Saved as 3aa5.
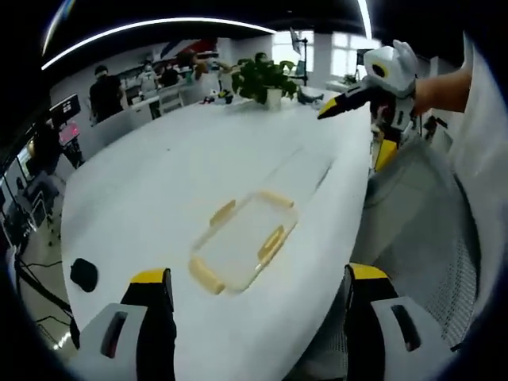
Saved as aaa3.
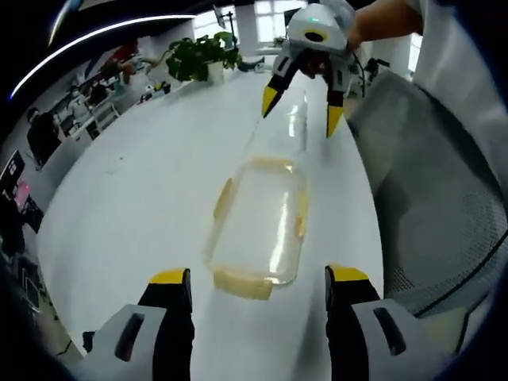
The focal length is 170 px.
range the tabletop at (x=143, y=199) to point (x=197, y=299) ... 21.1 centimetres.
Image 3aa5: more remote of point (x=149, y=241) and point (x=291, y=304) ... Point (x=149, y=241).
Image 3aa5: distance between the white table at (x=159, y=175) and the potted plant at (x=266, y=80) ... 64.4 centimetres.
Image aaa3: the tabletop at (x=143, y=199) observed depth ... 26.3 centimetres.
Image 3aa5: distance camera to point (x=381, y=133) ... 18.5 centimetres.
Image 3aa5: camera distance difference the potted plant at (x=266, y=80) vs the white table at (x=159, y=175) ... 26.8 centimetres.
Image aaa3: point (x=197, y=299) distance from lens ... 15.7 centimetres.
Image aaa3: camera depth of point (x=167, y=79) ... 75.6 centimetres.
